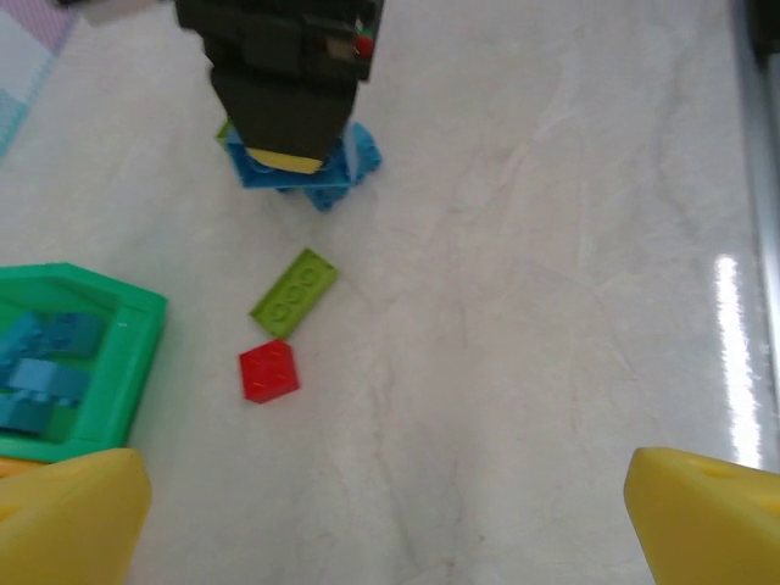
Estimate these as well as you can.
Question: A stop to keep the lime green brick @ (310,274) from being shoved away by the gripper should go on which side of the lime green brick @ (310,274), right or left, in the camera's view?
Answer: left

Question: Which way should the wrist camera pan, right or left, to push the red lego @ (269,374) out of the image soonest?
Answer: right

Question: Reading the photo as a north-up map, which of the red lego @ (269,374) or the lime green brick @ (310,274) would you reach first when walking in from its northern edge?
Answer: the lime green brick

